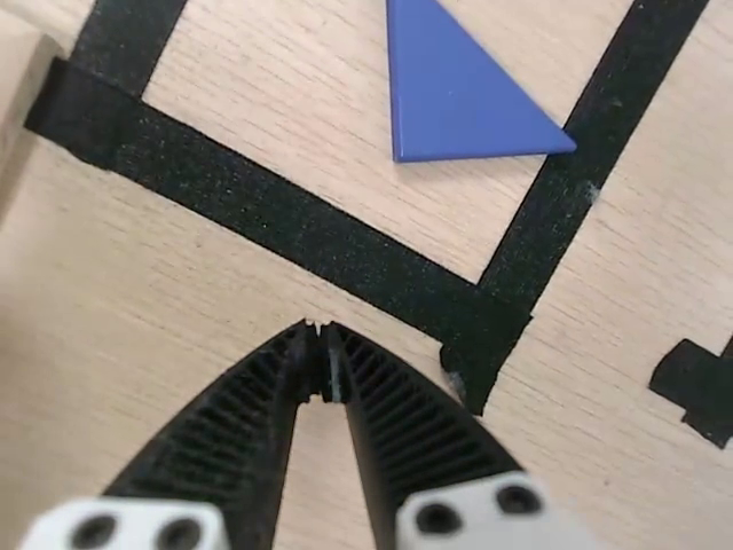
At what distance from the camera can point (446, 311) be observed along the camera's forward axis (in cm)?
14.6

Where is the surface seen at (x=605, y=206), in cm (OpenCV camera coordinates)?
(6.9, -1.7, 14.6)

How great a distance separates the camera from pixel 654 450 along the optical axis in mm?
159

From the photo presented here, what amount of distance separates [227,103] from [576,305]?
110mm

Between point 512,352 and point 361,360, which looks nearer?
point 361,360

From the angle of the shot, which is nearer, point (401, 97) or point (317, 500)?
point (401, 97)

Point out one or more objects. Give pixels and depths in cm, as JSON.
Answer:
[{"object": "blue triangle", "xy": [458, 86], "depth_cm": 12.9}, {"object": "black tape square", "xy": [265, 219], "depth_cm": 13.7}]

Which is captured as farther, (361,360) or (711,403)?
(711,403)

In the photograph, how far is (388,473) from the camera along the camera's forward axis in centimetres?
8.7

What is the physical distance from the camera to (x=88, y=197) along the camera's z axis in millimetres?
132

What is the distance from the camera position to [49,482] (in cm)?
14.1

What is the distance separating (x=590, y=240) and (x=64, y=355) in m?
0.146

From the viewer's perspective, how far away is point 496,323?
147 mm

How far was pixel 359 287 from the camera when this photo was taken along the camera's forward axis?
0.142 meters

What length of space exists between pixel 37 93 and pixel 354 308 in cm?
9.5

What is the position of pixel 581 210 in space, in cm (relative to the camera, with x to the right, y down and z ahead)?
(6.2, -1.6, 14.5)

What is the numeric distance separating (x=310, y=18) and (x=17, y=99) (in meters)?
0.073

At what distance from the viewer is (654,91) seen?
143mm
